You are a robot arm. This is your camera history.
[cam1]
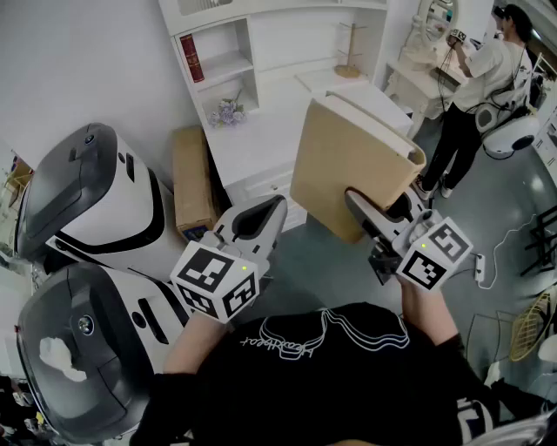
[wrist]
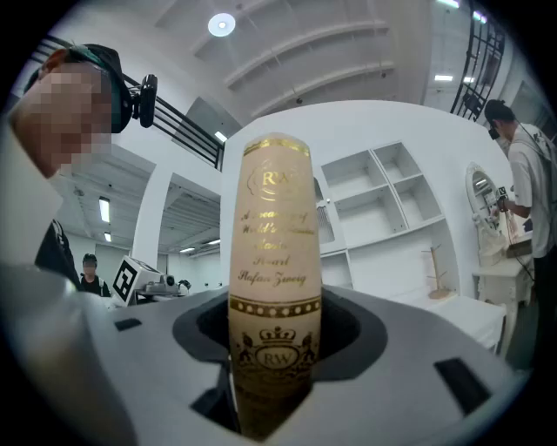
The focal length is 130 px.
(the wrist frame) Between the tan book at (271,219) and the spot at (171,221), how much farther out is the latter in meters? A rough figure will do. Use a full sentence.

How much farther the spot at (171,221) is than the tan book at (271,219) from the camera: 2.6m.

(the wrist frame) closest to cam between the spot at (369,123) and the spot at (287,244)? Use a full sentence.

In the depth comparison of the spot at (369,123) and the spot at (287,244), the closer one is the spot at (287,244).

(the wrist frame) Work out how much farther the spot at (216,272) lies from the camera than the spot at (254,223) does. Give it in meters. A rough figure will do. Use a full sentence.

The distance from the camera to the spot at (216,272) minus the distance to the spot at (254,223) comes out to 4.5m.

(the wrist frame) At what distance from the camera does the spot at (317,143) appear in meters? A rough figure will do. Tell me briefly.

The scene depth at the spot at (317,143) is 1.3m.

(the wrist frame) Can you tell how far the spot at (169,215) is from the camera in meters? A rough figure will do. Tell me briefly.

Measured from the camera, the spot at (169,215) is 2.4m away.

